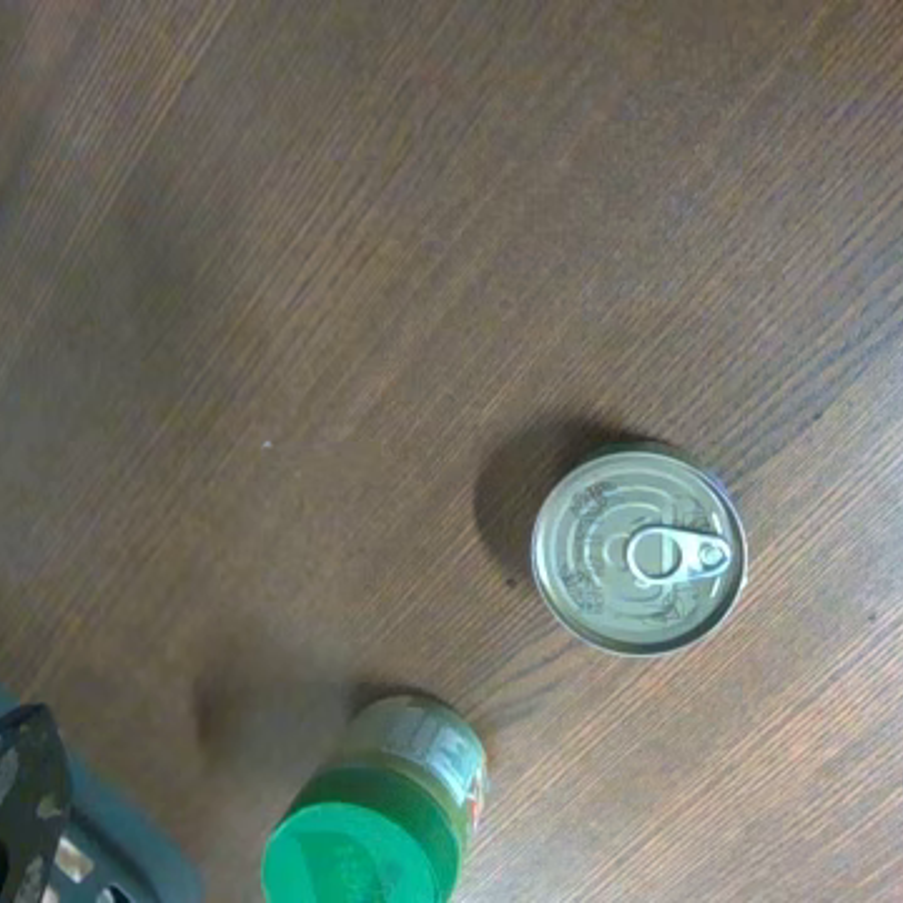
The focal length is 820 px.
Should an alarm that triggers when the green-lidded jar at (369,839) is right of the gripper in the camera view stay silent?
Yes.

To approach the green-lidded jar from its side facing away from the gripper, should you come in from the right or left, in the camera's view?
Left.

